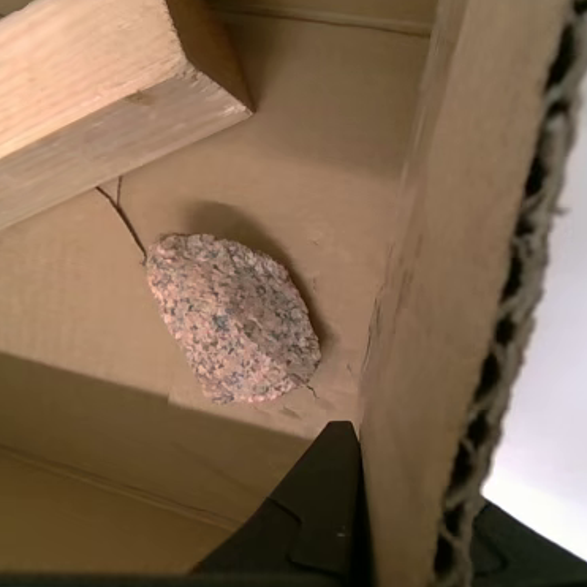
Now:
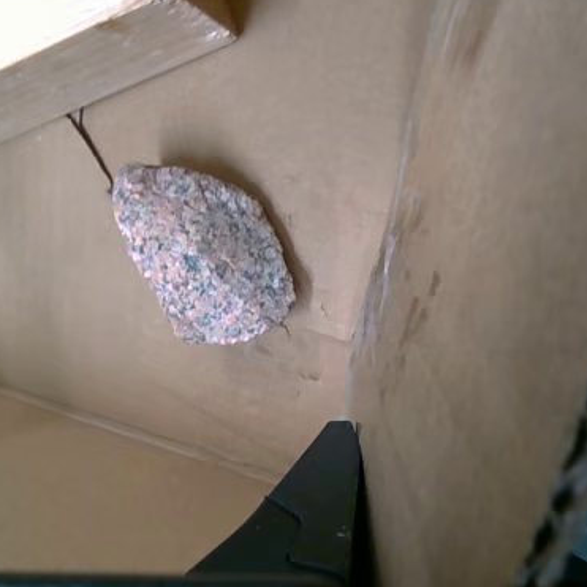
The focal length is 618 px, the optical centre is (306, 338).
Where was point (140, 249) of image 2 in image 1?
[171, 311]
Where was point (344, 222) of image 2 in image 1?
[368, 280]
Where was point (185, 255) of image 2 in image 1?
[214, 315]
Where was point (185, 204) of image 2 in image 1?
[215, 268]
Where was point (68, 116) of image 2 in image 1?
[103, 187]
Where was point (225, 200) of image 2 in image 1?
[252, 264]
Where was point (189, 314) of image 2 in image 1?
[217, 373]
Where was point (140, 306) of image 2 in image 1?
[169, 372]
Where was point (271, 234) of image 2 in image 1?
[296, 296]
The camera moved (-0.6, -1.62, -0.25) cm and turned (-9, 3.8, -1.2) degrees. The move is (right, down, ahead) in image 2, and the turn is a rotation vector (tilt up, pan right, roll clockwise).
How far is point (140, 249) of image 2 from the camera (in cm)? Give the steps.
Match in image 1: (171, 311)
Lens distortion: small
Corrected for the turn = (171, 311) rotated by (9, -3.8, 1.2) degrees = (126, 207)
Disparity in y = 207 - 249 = -42 px
Pixels from centre = 207 - 338 = -131 px
Depth = (focal length · move down - pixels from centre · move ahead) / disparity = (618 · (-1.62) - (-131) · (-0.25)) / (-42) = (-1001.16 - 32.75) / (-42) = -1033.91 / (-42) = 24.6 cm
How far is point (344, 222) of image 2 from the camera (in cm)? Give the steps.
Match in image 1: (368, 280)
Lens distortion: small
Corrected for the turn = (368, 280) rotated by (9, -3.8, 1.2) degrees = (330, 181)
Disparity in y = 181 - 222 = -41 px
Pixels from centre = 181 - 338 = -157 px
Depth = (focal length · move down - pixels from centre · move ahead) / disparity = (618 · (-1.62) - (-157) · (-0.25)) / (-41) = (-1001.16 - 39.25) / (-41) = -1040.41 / (-41) = 25.4 cm
